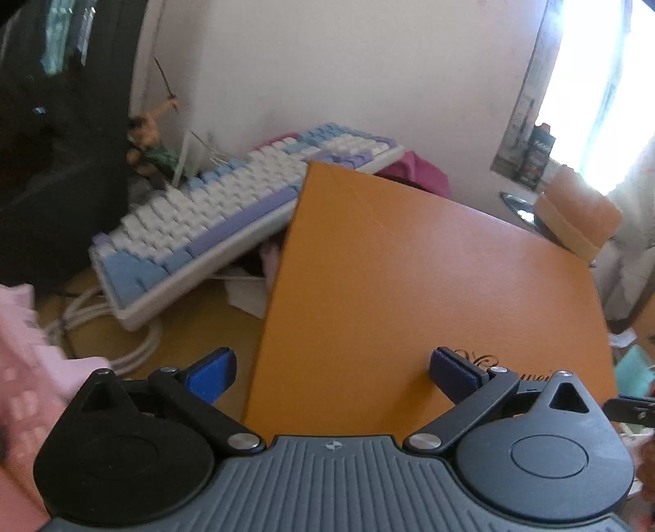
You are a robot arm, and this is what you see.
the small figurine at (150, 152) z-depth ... 0.358m
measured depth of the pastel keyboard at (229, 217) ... 0.275m
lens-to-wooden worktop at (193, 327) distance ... 0.262m
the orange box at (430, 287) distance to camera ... 0.170m
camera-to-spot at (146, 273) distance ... 0.223m
